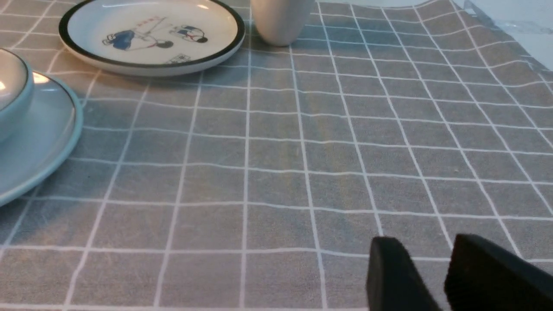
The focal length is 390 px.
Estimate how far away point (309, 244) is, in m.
0.269
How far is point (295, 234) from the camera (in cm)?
27.4
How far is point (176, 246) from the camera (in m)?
0.257
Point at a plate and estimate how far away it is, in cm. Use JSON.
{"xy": [154, 38], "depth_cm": 44.2}
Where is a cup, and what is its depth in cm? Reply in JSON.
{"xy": [281, 15], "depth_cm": 43.7}
